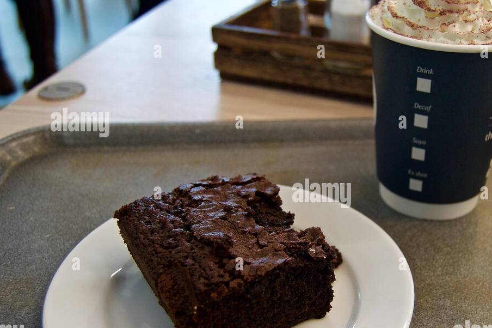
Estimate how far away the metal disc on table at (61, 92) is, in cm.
45.6
